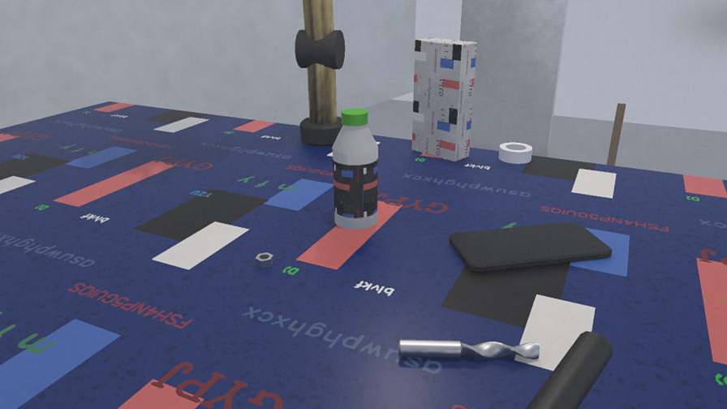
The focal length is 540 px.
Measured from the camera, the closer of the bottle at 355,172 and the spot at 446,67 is the bottle at 355,172.
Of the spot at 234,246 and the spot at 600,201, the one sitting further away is the spot at 600,201.
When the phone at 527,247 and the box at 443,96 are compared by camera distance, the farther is the box.
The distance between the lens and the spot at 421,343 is 42.7 cm.
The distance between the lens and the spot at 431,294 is 51.4 cm.
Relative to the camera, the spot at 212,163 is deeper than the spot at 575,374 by 55.0 cm.
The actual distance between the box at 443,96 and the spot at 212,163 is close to 37.7 cm.
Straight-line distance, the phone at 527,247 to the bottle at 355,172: 20.4 cm.
